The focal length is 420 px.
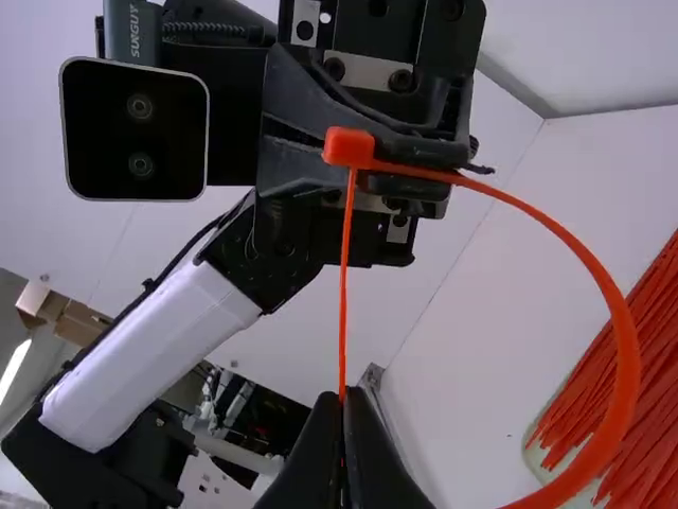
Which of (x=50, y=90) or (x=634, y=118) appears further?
(x=50, y=90)

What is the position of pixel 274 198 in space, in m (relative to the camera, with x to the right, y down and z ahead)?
(-0.022, -0.020, 0.140)

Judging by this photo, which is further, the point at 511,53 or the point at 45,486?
the point at 511,53

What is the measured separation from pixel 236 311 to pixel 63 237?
2.267 feet

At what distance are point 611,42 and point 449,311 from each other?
48.8cm

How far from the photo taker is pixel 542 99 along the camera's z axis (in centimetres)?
81.4

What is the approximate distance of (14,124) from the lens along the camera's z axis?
714 mm

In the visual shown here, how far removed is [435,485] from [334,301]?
1.254 feet

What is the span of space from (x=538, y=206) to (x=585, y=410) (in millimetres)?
374

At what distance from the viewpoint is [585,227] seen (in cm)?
59.5

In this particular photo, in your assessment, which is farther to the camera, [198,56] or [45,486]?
[45,486]

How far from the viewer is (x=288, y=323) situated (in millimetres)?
857

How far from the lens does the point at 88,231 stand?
2.529 feet

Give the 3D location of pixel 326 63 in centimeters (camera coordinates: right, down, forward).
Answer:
(-0.4, -5.8, 12.3)

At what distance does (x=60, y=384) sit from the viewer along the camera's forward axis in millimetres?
296

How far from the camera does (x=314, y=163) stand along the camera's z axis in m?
0.102

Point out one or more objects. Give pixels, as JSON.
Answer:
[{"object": "strap", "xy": [610, 308]}]

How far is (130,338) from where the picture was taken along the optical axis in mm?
271
